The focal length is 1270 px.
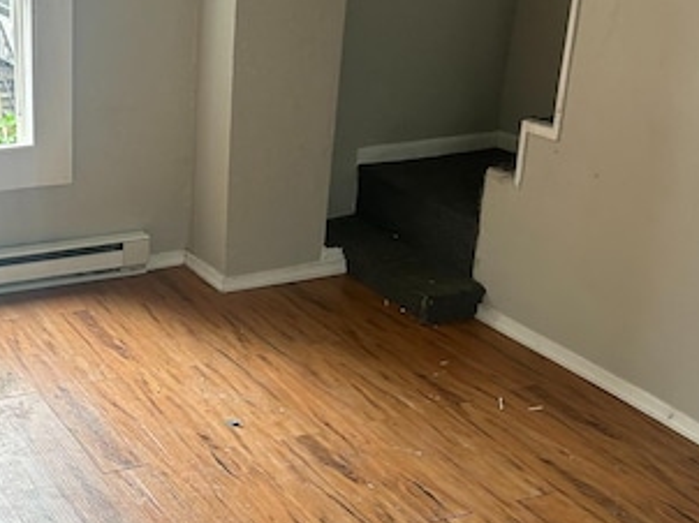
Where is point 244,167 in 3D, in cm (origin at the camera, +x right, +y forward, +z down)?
(-36, 434, -32)

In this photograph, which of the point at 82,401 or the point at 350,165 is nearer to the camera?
the point at 82,401

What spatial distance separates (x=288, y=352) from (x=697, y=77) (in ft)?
4.70

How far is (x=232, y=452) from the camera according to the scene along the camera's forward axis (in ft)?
11.0

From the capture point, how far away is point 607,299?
3.87 meters

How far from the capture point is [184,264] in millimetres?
4622

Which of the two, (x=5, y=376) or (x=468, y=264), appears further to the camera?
(x=468, y=264)

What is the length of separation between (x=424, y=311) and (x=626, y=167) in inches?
33.8

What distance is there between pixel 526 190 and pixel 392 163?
37.7 inches

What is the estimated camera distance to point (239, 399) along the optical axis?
3669 millimetres

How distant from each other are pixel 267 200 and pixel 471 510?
1614 millimetres

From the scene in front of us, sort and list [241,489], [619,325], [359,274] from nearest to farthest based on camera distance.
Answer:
[241,489] → [619,325] → [359,274]

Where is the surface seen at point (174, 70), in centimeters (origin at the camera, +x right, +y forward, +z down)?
(-60, 438, -65)

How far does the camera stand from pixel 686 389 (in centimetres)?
366

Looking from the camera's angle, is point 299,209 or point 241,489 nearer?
point 241,489

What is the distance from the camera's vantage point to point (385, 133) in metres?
4.96

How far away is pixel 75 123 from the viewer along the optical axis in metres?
4.24

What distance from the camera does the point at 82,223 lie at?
14.4ft

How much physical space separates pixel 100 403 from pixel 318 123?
139 centimetres

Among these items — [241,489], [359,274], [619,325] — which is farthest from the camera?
[359,274]

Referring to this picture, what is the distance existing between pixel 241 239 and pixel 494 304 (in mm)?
889

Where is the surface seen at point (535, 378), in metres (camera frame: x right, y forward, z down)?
(0.57, 3.95, 0.36)

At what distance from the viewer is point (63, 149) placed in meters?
4.23
